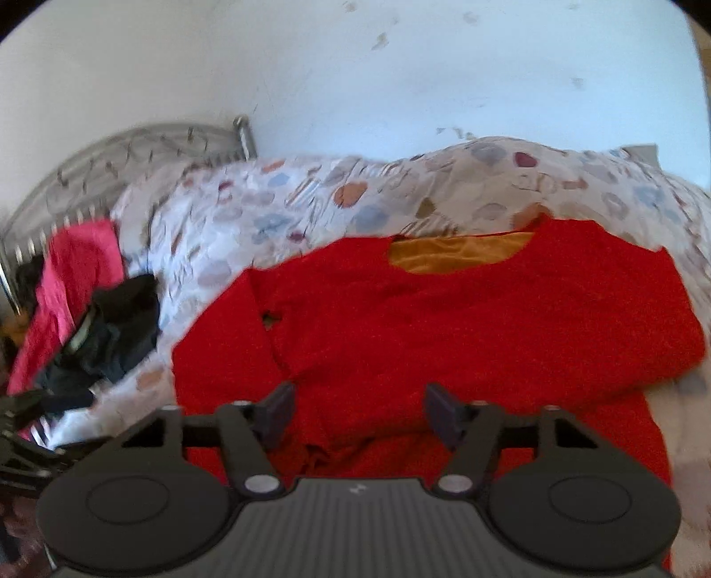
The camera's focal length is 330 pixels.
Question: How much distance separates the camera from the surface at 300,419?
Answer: 0.201 metres.

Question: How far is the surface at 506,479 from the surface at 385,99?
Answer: 1.493 metres.

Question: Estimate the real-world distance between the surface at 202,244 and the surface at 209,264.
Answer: 0.064 metres.

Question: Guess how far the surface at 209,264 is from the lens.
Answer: 0.490 metres.

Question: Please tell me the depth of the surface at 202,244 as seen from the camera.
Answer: 0.527 metres.

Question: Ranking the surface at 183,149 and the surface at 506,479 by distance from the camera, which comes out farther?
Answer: The surface at 183,149.

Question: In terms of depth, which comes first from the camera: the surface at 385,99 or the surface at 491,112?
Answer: The surface at 491,112.

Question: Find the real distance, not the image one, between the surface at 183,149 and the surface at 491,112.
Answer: 1.411 metres.

